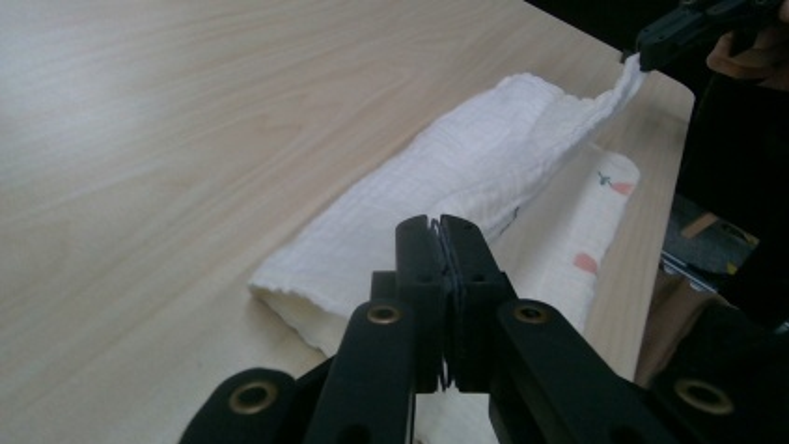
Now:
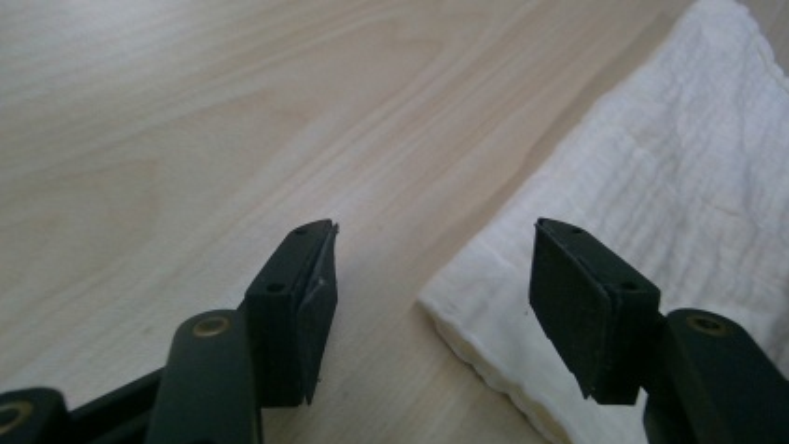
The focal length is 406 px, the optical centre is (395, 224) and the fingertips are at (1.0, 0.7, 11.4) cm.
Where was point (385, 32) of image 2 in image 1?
[257, 123]
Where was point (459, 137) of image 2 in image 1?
[309, 188]
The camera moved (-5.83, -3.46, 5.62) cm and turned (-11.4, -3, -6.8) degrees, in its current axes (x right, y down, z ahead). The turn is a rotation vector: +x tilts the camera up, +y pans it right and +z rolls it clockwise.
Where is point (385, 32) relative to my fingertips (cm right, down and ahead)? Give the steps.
In image 1: (257, 123)
Lens distortion: small
Corrected for the turn = (257, 123) rotated by (11.4, 3, 6.8) degrees = (289, 18)
Parallax in x = 289 - 385 = -96 px
Pixels from centre = 289 - 395 = -106 px
Depth = (focal length * move right - pixels from centre * move ahead) / parallax = (406 * (-5.83) - (-106) * 5.62) / (-96) = (-2366.98 - (-595.72)) / (-96) = -1771.26 / (-96) = 18.5 cm
Right of the camera = (x - centre x) * depth / focal length = (385 - 395) * 18.5 / 406 = -0.5 cm
Down from the camera = (y - centre y) * depth / focal length = (32 - 224) * 18.5 / 406 = -8.7 cm
From the fingertips = (right, down, depth) - fingertips = (-0.5, -8.7, 18.5) - (1.0, 0.7, 11.4) = (-1.5, -9.4, 7.1) cm
Between the fingers? no
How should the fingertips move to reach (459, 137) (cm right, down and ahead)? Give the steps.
In image 1: (309, 188)
Lens distortion: small
Corrected for the turn = (309, 188) rotated by (11.4, 3, 6.8) degrees = (338, 96)
Parallax in x = 338 - 459 = -121 px
Pixels from centre = 338 - 395 = -57 px
Depth = (focal length * move right - pixels from centre * move ahead) / parallax = (406 * (-5.83) - (-57) * 5.62) / (-121) = (-2366.98 - (-320.34)) / (-121) = -2046.64 / (-121) = 16.9 cm
Right of the camera = (x - centre x) * depth / focal length = (459 - 395) * 16.9 / 406 = 2.7 cm
Down from the camera = (y - centre y) * depth / focal length = (137 - 224) * 16.9 / 406 = -3.6 cm
From the fingertips = (right, down, depth) - fingertips = (2.7, -3.6, 16.9) - (1.0, 0.7, 11.4) = (1.7, -4.3, 5.5) cm
Between the fingers? no
